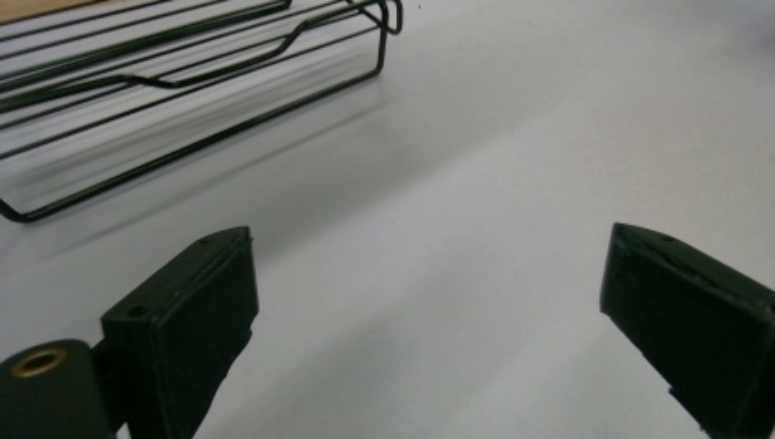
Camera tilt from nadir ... 38 deg
